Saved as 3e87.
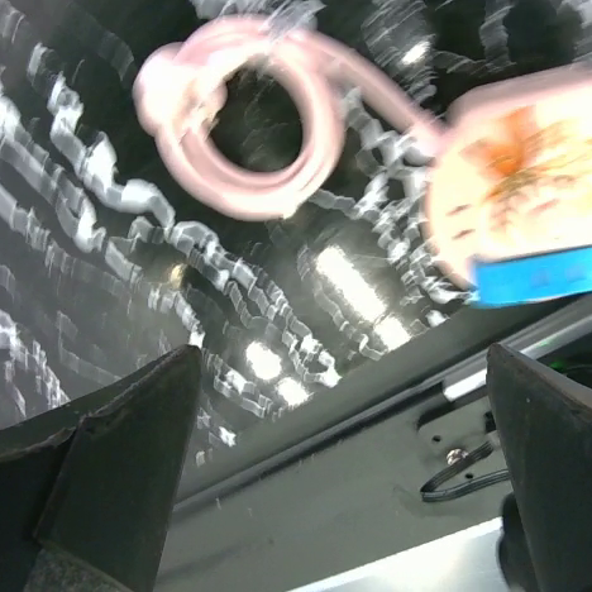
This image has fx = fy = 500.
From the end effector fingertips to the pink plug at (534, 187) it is 9 cm.
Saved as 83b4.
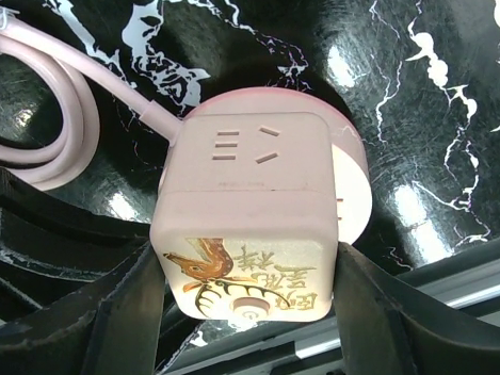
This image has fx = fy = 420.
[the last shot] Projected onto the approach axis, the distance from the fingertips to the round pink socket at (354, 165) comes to 4 cm.
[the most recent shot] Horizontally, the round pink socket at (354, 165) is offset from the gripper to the right.
